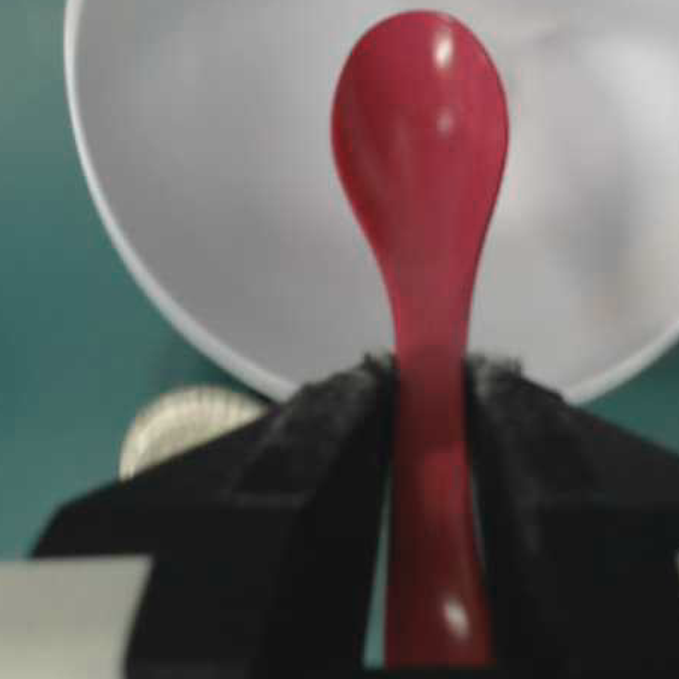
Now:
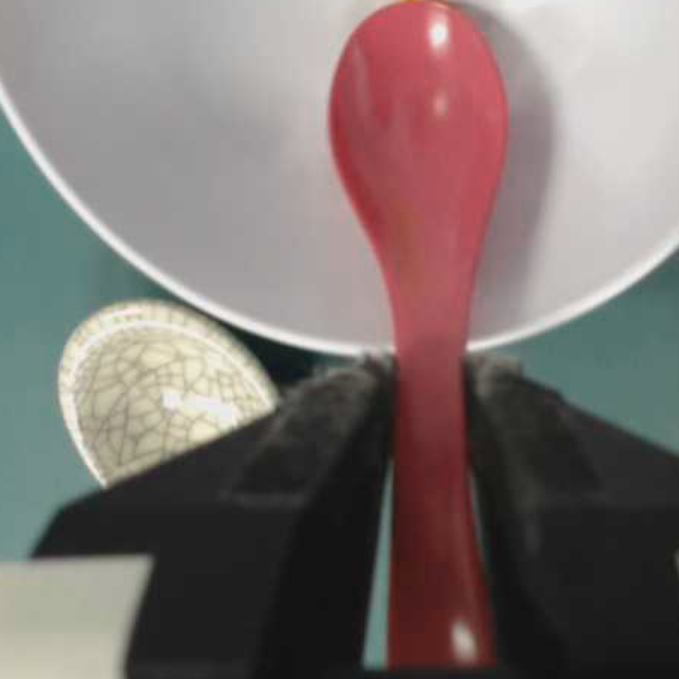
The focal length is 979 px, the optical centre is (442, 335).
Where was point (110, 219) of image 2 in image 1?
[191, 300]
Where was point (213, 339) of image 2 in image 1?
hidden
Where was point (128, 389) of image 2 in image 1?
hidden
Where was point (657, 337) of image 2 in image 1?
[671, 427]
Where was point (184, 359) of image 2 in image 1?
hidden
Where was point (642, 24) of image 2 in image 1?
[654, 145]
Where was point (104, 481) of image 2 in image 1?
hidden
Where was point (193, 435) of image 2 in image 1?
hidden
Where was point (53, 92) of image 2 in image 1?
[149, 192]
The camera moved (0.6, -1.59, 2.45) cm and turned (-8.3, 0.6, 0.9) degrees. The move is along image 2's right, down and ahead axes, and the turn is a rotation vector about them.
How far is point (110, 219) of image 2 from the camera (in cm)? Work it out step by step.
Match in image 1: (191, 300)
Lens distortion: small
Without the rotation = (191, 300) rotated by (8.3, -0.6, -0.9) degrees = (174, 160)
Disparity in x = 174 - 110 = 64 px
Pixels from centre = 174 - 442 = -268 px
Depth = (focal length * move right - pixels from centre * move ahead) / disparity = (979 * 0.6 - (-268) * 2.45) / 64 = (587.4 - (-656.6)) / 64 = 1244 / 64 = 19.4 cm
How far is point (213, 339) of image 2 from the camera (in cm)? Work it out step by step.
Match in image 1: hidden, so can't triangulate
Depth by eye ~ 25.4 cm
